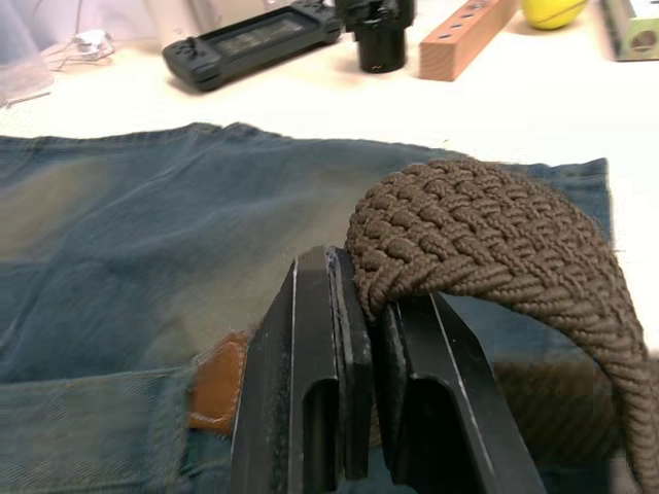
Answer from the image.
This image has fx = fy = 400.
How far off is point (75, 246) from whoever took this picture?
9.9 inches.
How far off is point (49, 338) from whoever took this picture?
7.6 inches.
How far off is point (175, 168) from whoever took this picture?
12.0 inches.
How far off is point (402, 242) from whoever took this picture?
2.8 inches.
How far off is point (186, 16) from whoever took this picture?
20.9 inches.
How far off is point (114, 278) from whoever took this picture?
8.6 inches.
